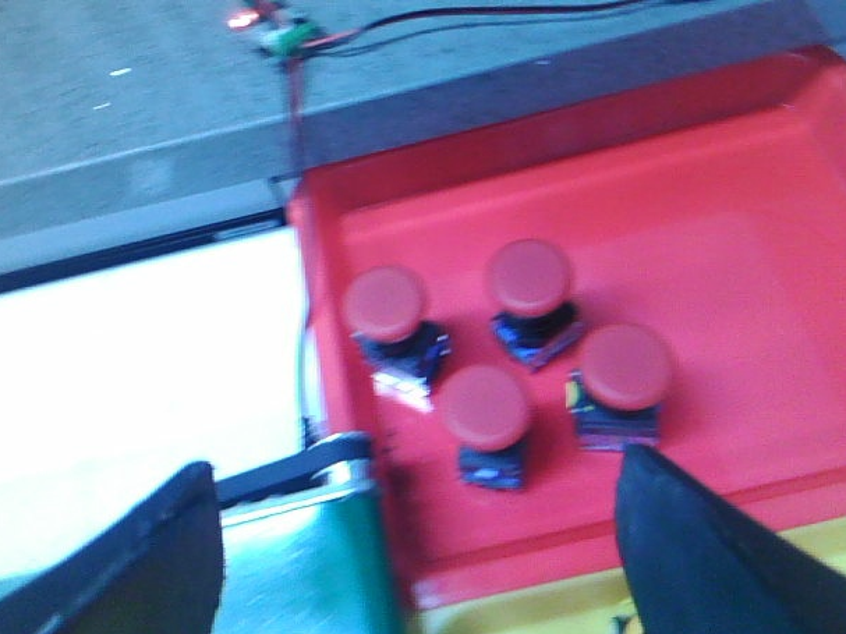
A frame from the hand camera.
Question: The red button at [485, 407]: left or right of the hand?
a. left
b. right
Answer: b. right

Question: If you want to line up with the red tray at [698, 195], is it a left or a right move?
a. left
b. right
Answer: b. right

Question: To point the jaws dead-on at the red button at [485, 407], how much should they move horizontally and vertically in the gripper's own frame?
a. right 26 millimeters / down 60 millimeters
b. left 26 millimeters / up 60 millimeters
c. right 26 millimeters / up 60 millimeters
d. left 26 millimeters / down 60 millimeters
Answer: a. right 26 millimeters / down 60 millimeters

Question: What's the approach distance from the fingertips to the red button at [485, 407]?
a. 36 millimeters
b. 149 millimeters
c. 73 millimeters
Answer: b. 149 millimeters

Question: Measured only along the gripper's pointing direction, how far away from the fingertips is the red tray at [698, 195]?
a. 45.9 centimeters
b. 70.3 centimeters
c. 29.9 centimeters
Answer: c. 29.9 centimeters

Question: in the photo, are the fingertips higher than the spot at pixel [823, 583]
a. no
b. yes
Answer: b. yes

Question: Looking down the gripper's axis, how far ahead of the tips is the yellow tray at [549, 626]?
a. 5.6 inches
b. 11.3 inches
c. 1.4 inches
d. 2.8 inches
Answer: a. 5.6 inches

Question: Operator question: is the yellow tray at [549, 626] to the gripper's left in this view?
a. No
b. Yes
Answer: a. No

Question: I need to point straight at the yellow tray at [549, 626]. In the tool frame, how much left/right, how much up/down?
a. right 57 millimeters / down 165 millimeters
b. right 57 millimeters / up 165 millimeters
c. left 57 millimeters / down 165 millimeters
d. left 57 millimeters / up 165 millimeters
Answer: a. right 57 millimeters / down 165 millimeters

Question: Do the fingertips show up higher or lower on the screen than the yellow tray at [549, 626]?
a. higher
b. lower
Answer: a. higher

